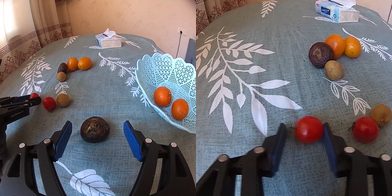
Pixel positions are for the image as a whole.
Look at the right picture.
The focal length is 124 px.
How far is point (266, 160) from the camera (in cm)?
7.1
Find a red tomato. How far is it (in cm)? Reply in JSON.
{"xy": [309, 129], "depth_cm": 10.7}
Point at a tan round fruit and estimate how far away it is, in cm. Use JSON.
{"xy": [381, 115], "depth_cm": 11.7}
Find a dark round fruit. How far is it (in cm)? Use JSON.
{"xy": [320, 54], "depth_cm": 17.3}
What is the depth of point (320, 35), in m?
0.250
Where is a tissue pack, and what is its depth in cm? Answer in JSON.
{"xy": [336, 11], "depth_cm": 28.3}
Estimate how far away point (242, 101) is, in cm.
14.6
